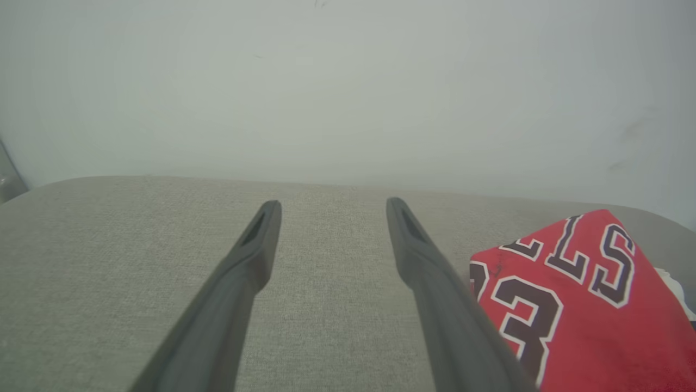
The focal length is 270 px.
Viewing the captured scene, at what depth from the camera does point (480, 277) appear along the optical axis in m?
0.217

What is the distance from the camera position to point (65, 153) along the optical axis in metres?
0.527

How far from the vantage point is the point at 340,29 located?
0.455m

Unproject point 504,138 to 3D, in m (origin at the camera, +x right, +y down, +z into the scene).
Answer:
(0.343, -0.108, 0.574)

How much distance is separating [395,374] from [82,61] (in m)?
0.671

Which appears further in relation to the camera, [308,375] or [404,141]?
[404,141]

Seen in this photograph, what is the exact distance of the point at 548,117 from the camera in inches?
21.98

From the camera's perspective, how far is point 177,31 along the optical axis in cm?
43.8

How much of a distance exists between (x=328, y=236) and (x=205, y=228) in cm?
13.4

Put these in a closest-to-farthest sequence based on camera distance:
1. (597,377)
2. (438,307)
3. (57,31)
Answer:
(438,307), (597,377), (57,31)

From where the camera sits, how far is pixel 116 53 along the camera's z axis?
0.445m

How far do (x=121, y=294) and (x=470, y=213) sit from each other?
0.396 metres

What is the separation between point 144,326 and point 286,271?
0.111 metres

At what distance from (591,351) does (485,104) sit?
1.584ft

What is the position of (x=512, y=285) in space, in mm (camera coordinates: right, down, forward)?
(128, 76, 202)

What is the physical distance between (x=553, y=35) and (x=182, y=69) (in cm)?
68.6

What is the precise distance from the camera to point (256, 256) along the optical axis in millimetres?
77

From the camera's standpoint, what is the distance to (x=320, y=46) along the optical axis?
46.5 centimetres

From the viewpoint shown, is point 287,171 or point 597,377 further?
point 287,171

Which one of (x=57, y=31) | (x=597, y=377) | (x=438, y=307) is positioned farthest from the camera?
(x=57, y=31)

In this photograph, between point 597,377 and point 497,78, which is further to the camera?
point 497,78

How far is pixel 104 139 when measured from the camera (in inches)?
20.39

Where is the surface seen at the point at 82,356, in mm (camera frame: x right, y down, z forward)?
(-177, 113, 166)
